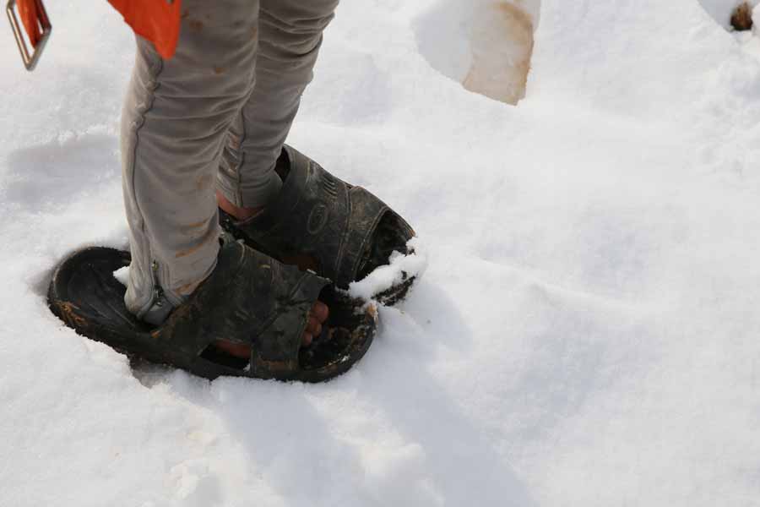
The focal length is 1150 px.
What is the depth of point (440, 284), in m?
0.958
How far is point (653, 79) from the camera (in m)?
1.145
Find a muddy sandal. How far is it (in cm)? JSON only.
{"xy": [220, 315], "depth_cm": 84.9}
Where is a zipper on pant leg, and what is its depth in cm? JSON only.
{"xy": [157, 300], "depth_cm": 83.4}
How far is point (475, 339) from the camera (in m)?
0.918
